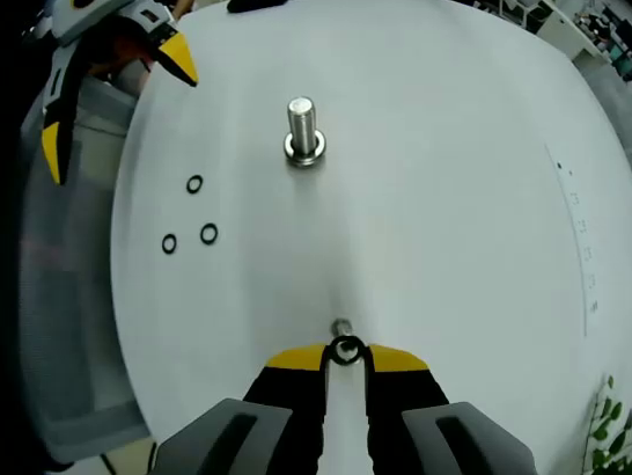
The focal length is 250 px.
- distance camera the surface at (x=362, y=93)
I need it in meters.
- 0.226 meters from the camera.
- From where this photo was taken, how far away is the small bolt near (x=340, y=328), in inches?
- Somewhere near 6.9 inches.
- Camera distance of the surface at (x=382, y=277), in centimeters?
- Estimated at 18.8 centimeters.
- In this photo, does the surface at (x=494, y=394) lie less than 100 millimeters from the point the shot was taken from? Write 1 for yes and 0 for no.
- 0
